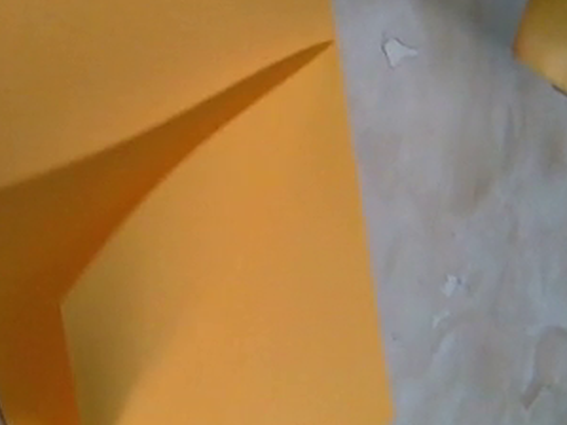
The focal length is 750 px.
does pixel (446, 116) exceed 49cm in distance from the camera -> No
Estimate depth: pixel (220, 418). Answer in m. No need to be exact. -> Pixel (220, 418) sits about 0.14m away.
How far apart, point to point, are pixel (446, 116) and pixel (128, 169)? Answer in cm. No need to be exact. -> About 11cm.
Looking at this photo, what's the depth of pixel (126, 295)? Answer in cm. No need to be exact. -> 12cm.
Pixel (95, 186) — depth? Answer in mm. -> About 111mm from the camera.
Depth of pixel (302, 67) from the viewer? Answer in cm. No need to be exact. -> Looks like 15cm.
